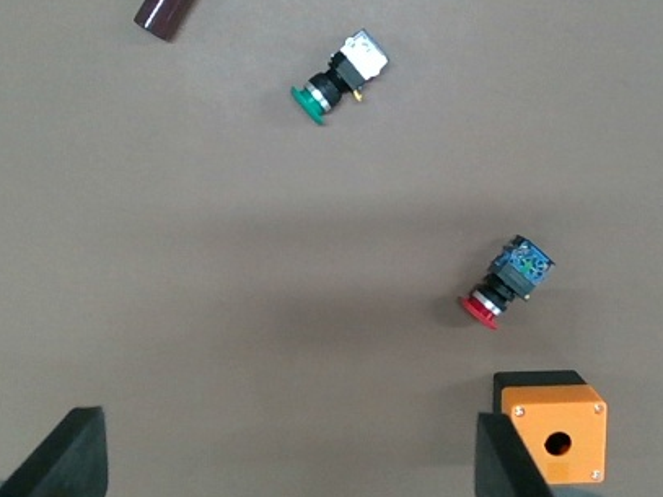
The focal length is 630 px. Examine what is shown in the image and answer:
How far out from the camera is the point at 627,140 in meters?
0.527

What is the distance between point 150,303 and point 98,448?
427 millimetres

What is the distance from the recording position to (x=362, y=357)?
22.59 inches

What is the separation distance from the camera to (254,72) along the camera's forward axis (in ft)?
1.703

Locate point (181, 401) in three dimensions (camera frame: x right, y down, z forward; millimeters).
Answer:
(-136, 138, 585)

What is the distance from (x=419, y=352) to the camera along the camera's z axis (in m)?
0.572

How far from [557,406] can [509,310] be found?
9.0 cm

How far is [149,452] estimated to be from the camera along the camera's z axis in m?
0.597

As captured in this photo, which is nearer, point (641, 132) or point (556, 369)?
point (641, 132)

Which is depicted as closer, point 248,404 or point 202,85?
point 202,85

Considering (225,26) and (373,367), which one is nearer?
(225,26)

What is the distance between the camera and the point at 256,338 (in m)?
0.571

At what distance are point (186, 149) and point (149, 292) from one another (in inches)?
5.19

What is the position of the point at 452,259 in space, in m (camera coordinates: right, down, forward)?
(0.105, 0.009, 0.553)

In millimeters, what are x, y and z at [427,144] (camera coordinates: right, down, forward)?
(82, -89, 530)

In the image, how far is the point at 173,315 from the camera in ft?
1.861

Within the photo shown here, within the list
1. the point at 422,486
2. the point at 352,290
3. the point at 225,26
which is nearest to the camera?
the point at 225,26

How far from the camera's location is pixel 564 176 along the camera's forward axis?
0.535m

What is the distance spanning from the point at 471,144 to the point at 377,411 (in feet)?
0.834

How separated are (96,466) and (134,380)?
1.491 ft

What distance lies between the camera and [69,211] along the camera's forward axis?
548 mm

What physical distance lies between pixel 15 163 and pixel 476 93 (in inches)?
15.70

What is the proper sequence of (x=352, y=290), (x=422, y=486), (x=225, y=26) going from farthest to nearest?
(x=422, y=486)
(x=352, y=290)
(x=225, y=26)
